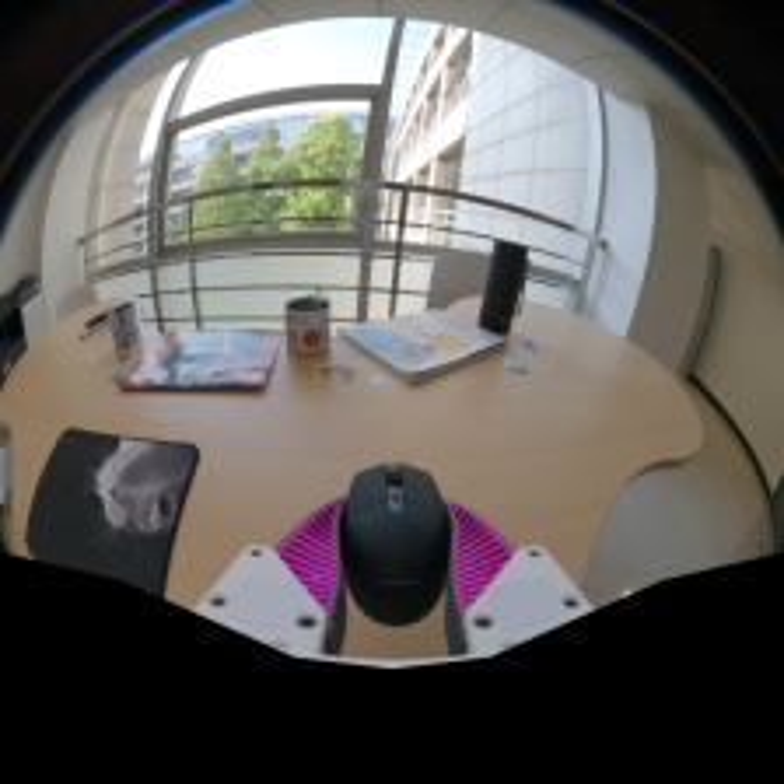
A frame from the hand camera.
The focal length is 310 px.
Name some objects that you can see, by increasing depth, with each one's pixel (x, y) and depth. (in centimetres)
metal tin can: [306, 320]; 43.0 cm
magazine: [232, 358]; 44.0 cm
magazine: [414, 348]; 51.9 cm
black cylindrical speaker: [509, 260]; 57.5 cm

